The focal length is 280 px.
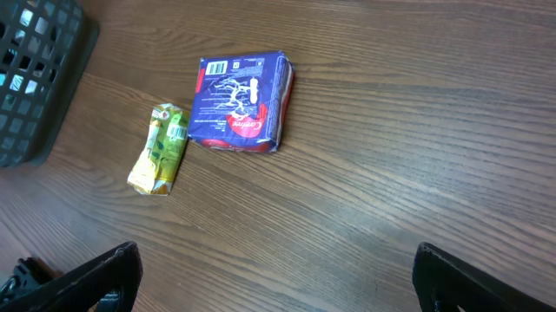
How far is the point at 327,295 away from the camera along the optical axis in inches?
12.56

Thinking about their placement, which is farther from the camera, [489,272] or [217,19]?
[217,19]

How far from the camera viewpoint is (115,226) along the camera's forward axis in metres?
0.463

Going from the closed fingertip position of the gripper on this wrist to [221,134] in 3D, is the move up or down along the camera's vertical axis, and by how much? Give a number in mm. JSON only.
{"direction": "up", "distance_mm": 60}

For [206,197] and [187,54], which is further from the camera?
[187,54]

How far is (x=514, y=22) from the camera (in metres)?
0.304

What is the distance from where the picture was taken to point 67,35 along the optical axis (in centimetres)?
52.6

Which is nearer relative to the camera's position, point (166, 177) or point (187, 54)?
point (166, 177)

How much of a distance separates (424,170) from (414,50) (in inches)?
5.77

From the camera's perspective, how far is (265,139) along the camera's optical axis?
0.329 meters

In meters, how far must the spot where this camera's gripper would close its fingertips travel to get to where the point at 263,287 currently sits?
0.286

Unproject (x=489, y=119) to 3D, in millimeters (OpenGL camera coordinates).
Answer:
(227, 37, -295)

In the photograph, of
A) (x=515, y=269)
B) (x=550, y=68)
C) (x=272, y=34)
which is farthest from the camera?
(x=272, y=34)

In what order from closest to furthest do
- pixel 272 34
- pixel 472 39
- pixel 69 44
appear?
pixel 472 39
pixel 272 34
pixel 69 44

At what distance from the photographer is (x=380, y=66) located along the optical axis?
1.149ft

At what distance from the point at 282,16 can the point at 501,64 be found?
285mm

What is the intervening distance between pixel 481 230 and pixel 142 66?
1.850 ft

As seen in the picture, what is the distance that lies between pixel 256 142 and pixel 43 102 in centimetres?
47.1

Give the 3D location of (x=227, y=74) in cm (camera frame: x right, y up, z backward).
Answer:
(-6.2, 10.3, -36.5)

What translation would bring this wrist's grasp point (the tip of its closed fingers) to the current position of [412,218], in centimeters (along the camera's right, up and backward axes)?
(14.8, -3.5, -20.8)

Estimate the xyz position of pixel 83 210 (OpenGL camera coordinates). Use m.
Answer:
(-0.343, -0.100, -0.500)

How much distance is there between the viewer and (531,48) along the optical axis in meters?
0.294

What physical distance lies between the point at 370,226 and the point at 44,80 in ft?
2.015

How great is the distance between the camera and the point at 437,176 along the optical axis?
30.2 centimetres

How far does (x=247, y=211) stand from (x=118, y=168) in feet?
0.867

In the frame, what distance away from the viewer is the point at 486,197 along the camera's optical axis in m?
0.282

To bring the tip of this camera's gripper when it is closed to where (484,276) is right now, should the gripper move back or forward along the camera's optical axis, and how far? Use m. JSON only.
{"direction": "back", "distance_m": 0.027}
